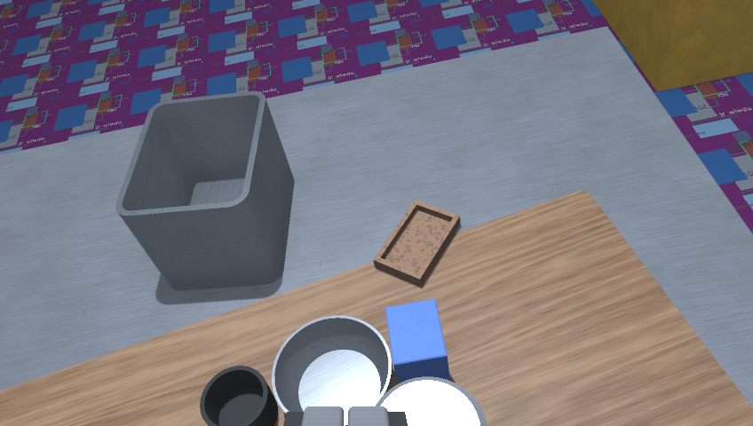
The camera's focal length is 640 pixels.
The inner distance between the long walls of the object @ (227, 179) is 9.9 cm.
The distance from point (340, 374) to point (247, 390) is 7.5 cm.
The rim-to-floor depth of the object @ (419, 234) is 0.8 cm.
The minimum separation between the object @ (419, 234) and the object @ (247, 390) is 13.7 cm.
